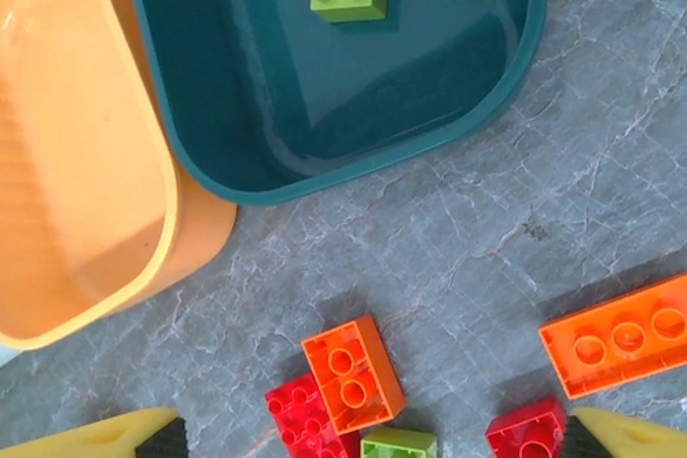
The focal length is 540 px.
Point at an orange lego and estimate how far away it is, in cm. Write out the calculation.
Pixel: (660, 328)
Opposite edges: (620, 298), (647, 374)
Size in the image = √((647 − 620)² + (374 − 298)²) = 81 px
Real size ≈ 3.2 cm
Distance = focal length × real size ÷ size in the image = 540 × 3.2 ÷ 81 = 21.3 cm
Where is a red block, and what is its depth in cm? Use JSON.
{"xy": [324, 455], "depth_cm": 26.2}
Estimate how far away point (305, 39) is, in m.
0.276
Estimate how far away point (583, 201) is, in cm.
23.1
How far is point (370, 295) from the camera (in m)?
0.271
